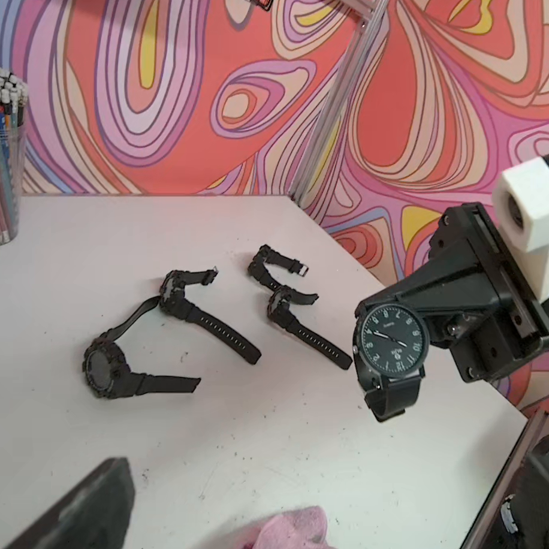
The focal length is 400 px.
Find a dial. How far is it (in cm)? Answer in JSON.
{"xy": [393, 331], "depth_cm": 23.3}
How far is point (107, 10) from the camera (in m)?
0.582
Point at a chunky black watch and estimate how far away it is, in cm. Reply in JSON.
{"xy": [177, 306], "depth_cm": 51.9}
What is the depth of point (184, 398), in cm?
45.0
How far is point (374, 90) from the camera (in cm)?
93.0
